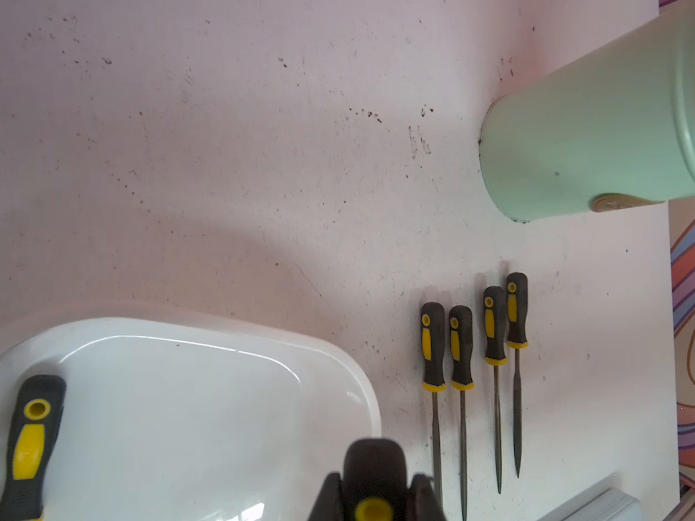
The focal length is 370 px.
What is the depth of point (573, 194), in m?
0.269
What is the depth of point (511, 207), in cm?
31.6
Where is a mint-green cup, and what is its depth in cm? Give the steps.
Location: (625, 126)
Edges: (606, 45), (686, 195)
Span in the image = √((686 - 606)² + (195 - 45)²) = 170 px
Real span ≈ 10.2 cm
Distance from the camera = focal length × real span / span in the image = 370 × 10.2 / 170 = 22.2 cm
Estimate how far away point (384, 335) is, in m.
0.264
